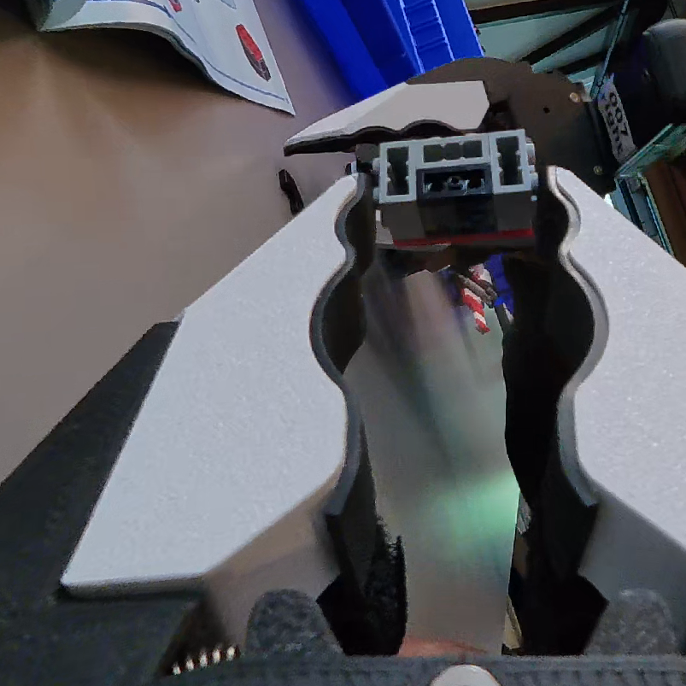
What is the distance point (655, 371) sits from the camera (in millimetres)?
80

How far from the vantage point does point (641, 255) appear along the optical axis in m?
0.10

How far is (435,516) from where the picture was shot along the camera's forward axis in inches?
14.04

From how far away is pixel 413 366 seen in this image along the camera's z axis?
0.42 m

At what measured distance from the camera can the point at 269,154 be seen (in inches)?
11.55

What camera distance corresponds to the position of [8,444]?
128 mm

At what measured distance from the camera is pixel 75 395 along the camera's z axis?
0.15 meters

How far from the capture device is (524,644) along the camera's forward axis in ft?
1.43

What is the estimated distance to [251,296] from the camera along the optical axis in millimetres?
101
